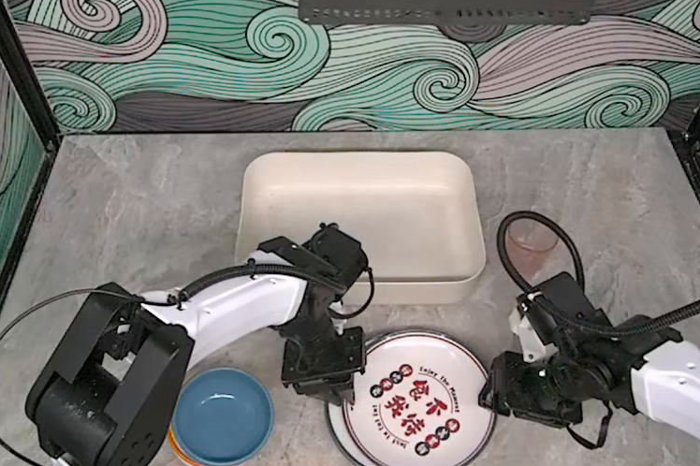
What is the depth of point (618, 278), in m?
1.05
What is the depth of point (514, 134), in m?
1.28
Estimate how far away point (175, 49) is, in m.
1.15
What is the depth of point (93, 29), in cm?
113.0
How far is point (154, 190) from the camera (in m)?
1.17
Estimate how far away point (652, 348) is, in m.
0.60
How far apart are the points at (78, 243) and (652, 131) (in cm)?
104.2
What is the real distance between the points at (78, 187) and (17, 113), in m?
0.17
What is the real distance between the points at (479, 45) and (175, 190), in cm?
57.6
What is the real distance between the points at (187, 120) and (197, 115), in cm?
2.2
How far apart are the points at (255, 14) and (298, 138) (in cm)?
24.6
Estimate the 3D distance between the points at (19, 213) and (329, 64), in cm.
60.0
